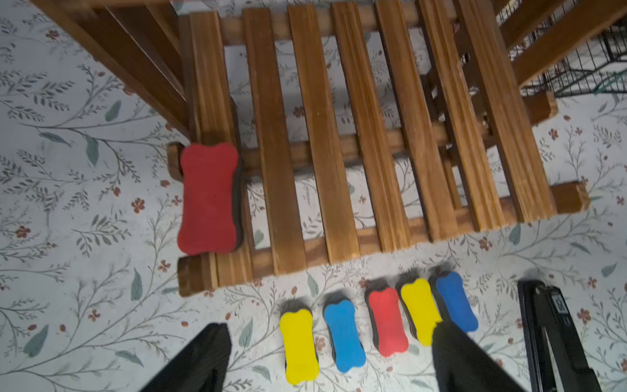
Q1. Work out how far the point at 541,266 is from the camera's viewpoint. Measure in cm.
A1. about 34.3 cm

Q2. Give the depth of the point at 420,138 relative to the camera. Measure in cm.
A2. about 20.2 cm

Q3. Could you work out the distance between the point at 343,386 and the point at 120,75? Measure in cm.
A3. about 34.7 cm

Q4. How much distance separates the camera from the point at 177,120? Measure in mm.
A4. about 184 mm

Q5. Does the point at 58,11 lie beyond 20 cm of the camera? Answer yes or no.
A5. no

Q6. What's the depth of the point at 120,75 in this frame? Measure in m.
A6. about 0.134 m

